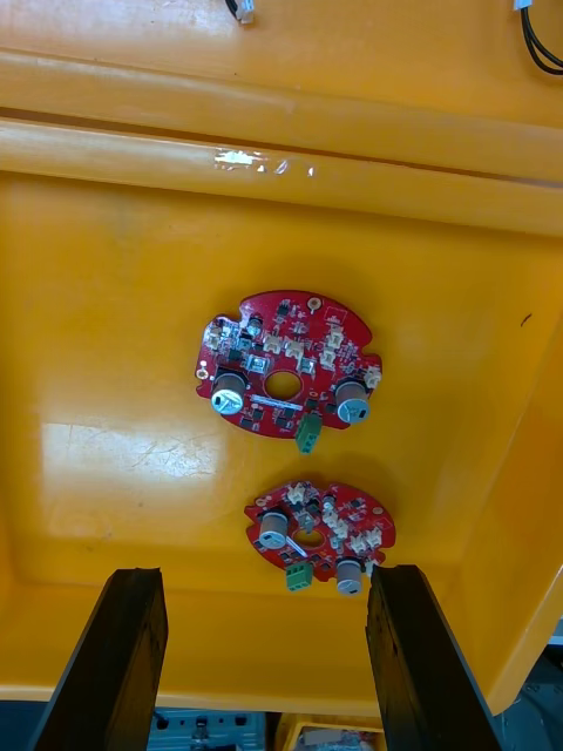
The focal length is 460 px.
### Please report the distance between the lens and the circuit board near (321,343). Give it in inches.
Somewhere near 8.9 inches.

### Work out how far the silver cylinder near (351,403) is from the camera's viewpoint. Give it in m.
0.225 metres from the camera.

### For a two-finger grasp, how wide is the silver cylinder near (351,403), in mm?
I'd estimate 15 millimetres.

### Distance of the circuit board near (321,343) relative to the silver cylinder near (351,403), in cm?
I'd say 3.2 centimetres.

